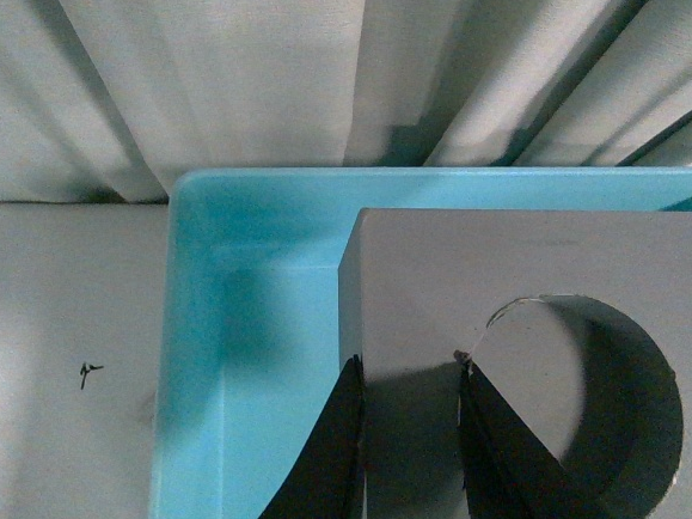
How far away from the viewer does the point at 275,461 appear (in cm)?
26.9

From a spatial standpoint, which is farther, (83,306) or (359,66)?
(83,306)

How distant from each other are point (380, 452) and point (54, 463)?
0.832 ft

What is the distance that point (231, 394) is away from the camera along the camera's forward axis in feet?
0.926

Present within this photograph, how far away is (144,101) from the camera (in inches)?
8.11

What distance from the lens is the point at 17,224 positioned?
0.317m

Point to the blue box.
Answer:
[202, 367]

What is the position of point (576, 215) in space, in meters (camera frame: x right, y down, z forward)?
(0.052, -0.010, 0.106)

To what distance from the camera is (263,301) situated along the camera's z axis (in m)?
0.308

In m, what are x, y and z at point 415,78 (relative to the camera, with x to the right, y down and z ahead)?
(0.034, -0.090, 0.236)

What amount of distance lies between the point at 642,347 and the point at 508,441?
0.164 ft

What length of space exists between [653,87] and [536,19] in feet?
0.268

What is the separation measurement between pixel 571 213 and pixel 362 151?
0.188 metres

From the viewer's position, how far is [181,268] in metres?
0.215

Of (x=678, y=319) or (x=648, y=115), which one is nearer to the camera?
(x=678, y=319)

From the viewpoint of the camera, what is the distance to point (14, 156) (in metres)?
0.264

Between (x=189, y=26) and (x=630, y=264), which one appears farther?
(x=189, y=26)

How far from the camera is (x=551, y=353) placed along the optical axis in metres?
0.109
